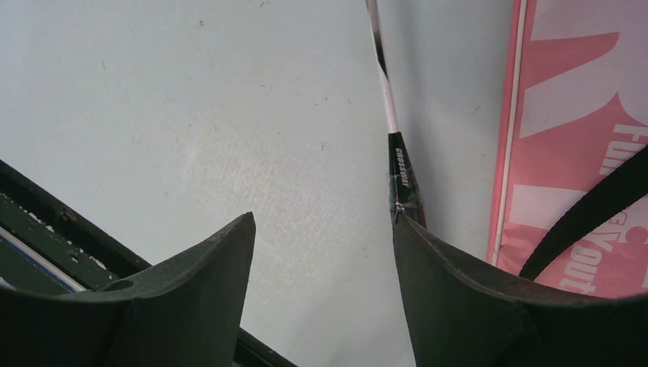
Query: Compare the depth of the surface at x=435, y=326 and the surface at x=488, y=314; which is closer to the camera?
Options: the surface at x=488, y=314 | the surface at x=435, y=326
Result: the surface at x=488, y=314
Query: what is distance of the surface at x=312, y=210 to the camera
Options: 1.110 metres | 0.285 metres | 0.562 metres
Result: 0.285 metres
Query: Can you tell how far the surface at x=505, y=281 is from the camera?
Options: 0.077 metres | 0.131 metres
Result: 0.077 metres
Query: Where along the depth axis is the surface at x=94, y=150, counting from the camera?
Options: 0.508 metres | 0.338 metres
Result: 0.338 metres
